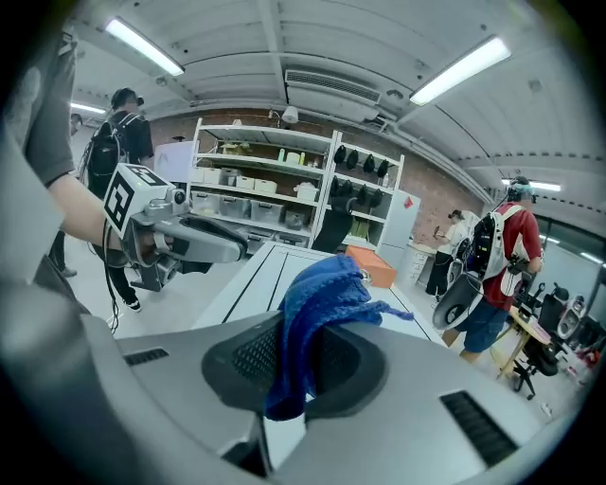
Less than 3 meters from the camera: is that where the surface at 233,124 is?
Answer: Yep
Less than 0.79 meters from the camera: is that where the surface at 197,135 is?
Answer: Nope
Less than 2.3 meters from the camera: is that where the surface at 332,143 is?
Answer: Yep
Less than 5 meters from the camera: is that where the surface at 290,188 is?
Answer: Yep
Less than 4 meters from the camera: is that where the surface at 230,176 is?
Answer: Yep
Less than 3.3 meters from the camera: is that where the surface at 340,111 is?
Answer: Yep
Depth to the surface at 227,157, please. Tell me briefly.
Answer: Around 1.66 meters.
